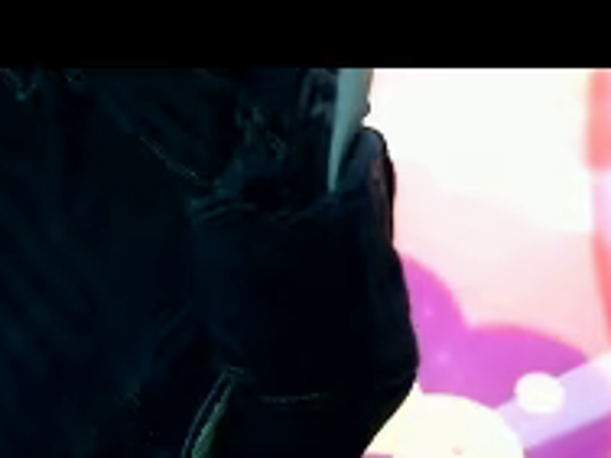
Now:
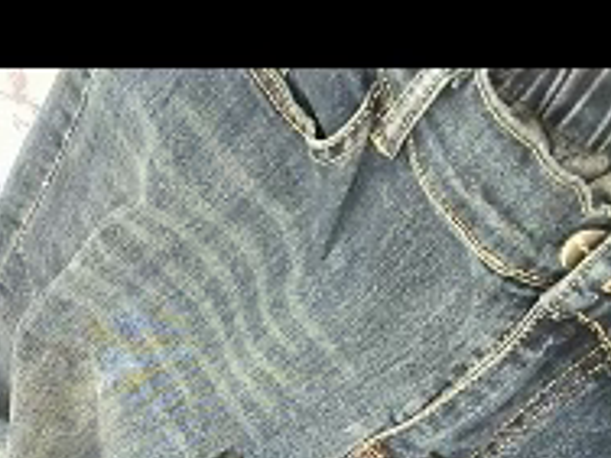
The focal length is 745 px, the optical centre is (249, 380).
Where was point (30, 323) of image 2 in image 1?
out of view
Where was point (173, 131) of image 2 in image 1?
out of view
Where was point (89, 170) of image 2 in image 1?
out of view
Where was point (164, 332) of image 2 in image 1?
out of view
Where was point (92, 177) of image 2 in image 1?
out of view
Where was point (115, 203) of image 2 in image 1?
out of view
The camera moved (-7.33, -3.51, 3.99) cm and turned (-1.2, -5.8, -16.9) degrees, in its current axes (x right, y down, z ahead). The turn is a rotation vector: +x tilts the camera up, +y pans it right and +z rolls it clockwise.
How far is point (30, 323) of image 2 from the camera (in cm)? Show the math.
In image 1: out of view, so can't triangulate
Depth by eye ≈ 41.0 cm
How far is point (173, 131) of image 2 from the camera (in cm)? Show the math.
In image 1: out of view, so can't triangulate
Depth by eye ≈ 30.8 cm
